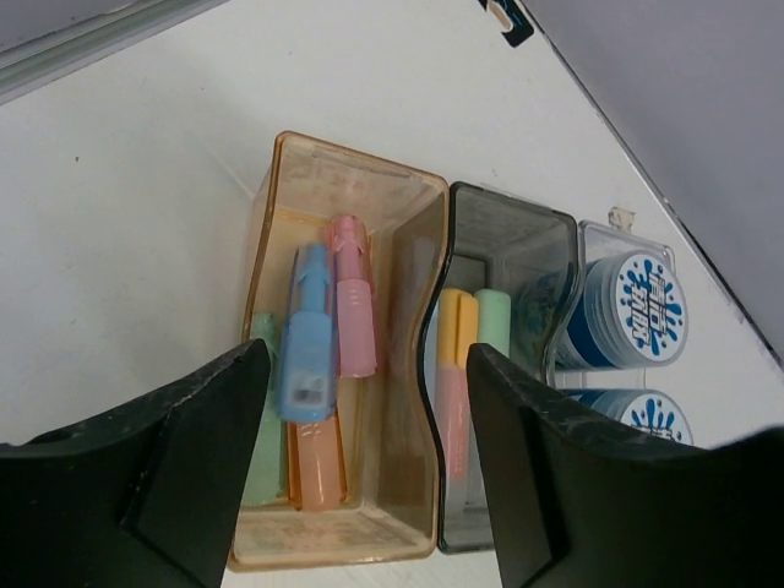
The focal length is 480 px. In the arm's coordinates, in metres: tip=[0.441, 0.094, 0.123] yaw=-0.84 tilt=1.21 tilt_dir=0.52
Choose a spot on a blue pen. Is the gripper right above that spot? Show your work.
Blue pen: pixel (306, 388)
Going straight down, the gripper lands at: (300, 372)
Error right in the picture ≈ 0.002 m
Error up in the picture ≈ -0.007 m
Picture right, in the arm's axes = (cos(yaw), sin(yaw)) = (cos(-0.84), sin(-0.84)) = (0.667, -0.745)
Picture up, in the arm's axes = (-sin(yaw), cos(yaw)) = (0.745, 0.667)
Move = error right * picture right + error up * picture up = 0.002 * (0.667, -0.745) + (-0.007) * (0.745, 0.667) = (-0.004, -0.006) m
New position = tip + move = (0.441, 0.094) + (-0.004, -0.006) = (0.437, 0.088) m
Length of the move = sqrt((-0.004)^2 + (-0.006)^2) = 0.007 m
Lined up (within 0.02 m)? 0.007 < 0.02, so yes
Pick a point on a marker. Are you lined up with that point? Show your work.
Marker: pixel (347, 235)
Going straight down, the gripper lands at: (300, 372)
Error right in the picture ≈ 0.027 m
Error up in the picture ≈ 0.074 m
Picture right, in the arm's axes = (cos(yaw), sin(yaw)) = (cos(-0.84), sin(-0.84)) = (0.667, -0.745)
Picture up, in the arm's axes = (-sin(yaw), cos(yaw)) = (0.745, 0.667)
Move = error right * picture right + error up * picture up = 0.027 * (0.667, -0.745) + 0.074 * (0.745, 0.667) = (0.073, 0.029) m
New position = tip + move = (0.441, 0.094) + (0.073, 0.029) = (0.514, 0.123) m
Length of the move = sqrt(0.073^2 + 0.029^2) = 0.079 m
Lined up (within 0.02 m)? 0.079 >= 0.02, so no
